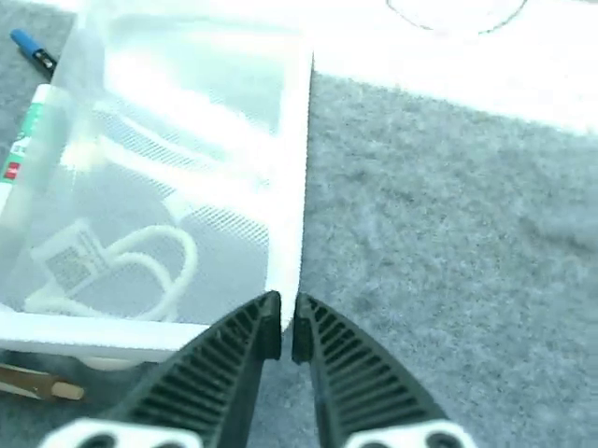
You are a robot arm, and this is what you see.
[request] So how far away from us is the surface at [571, 170] in this picture? [inches] Leave out the unit.
[reply] 8.4
[request] So how far away from us is the surface at [334, 132] in this picture? [inches] Leave out the unit.
[reply] 8.8
[request] So how far away from us is the surface at [516, 328] in this picture? [inches] Leave out the unit.
[reply] 7.2
[request] So how far away from us is the surface at [155, 239] in this picture? [inches] Leave out the unit.
[reply] 7.4
